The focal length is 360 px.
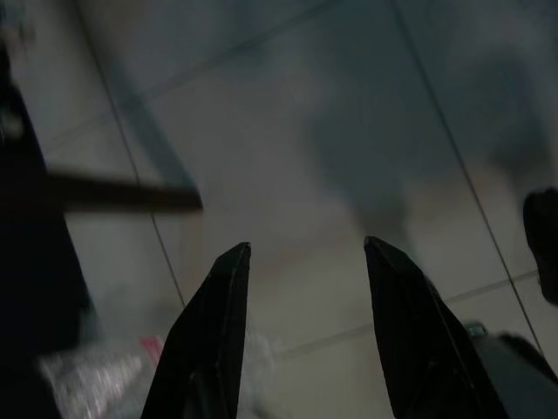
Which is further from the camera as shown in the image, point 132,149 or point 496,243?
point 132,149

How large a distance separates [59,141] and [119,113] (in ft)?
0.52

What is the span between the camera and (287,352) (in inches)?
24.52

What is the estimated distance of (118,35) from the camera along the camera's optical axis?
2.583ft

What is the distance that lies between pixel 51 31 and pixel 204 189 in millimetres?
550

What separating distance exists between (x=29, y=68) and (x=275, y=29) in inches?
23.80

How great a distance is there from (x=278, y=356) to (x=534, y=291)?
1.368 ft

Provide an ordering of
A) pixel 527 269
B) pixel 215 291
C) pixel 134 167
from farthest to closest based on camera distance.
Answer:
pixel 134 167 > pixel 527 269 > pixel 215 291

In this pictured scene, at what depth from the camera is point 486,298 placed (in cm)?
54.1

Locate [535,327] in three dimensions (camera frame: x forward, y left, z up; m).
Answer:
(0.520, -0.371, -0.177)

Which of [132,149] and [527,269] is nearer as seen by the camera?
[527,269]

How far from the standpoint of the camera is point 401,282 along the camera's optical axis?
0.08 m

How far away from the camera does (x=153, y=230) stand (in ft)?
2.35

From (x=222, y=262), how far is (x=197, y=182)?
2.021 feet

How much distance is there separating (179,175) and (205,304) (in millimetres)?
661

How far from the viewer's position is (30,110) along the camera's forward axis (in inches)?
32.26

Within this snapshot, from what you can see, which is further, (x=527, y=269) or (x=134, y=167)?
(x=134, y=167)

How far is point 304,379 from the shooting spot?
0.62 m

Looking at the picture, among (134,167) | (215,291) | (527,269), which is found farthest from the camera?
(134,167)

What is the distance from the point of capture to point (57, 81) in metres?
0.81

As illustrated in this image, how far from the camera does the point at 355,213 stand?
1.934ft

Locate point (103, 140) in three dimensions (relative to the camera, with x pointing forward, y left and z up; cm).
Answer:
(77.4, 39.2, 14.6)

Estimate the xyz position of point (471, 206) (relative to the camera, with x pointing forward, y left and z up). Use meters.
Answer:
(0.550, -0.292, 0.001)
